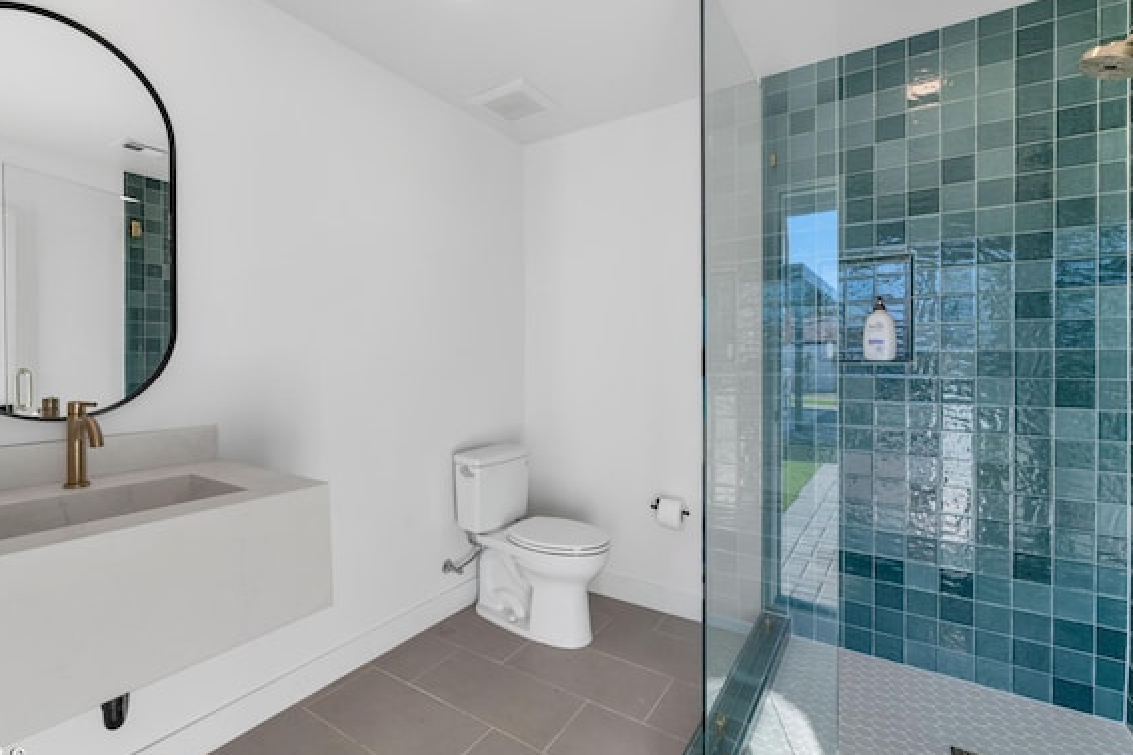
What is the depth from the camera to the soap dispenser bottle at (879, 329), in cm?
222.3
